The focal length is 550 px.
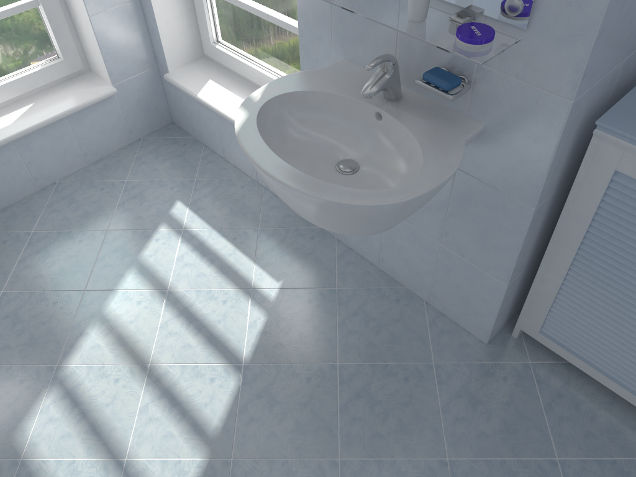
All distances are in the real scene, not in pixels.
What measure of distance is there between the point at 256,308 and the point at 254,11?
1.20m

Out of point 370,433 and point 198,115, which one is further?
point 198,115

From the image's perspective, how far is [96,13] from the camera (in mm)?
2374

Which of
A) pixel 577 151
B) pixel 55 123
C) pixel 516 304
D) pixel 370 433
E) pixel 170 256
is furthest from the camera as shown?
pixel 55 123

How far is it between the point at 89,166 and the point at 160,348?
1.19 meters

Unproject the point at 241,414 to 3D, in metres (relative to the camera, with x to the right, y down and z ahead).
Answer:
(-0.25, 0.58, 1.81)

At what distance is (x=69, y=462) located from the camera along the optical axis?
1.72 metres

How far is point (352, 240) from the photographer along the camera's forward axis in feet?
7.39

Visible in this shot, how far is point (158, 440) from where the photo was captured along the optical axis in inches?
69.3

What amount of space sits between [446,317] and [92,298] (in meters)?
1.37

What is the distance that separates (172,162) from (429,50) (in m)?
1.63

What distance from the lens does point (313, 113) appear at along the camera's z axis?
5.36 feet

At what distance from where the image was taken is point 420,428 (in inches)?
69.3

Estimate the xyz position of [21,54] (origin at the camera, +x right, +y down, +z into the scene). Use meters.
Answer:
(-1.31, -0.81, 2.44)

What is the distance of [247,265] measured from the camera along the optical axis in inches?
88.6

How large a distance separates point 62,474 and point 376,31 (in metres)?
1.62

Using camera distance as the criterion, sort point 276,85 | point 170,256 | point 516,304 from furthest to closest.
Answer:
point 170,256
point 516,304
point 276,85

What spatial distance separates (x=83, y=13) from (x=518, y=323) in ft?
7.15

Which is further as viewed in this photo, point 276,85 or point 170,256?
point 170,256

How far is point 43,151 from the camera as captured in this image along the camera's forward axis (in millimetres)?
2523

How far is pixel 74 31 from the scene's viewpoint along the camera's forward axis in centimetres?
255

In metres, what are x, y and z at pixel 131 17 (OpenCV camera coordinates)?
(-0.84, -1.00, 2.49)

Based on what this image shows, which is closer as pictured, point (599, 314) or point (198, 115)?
point (599, 314)
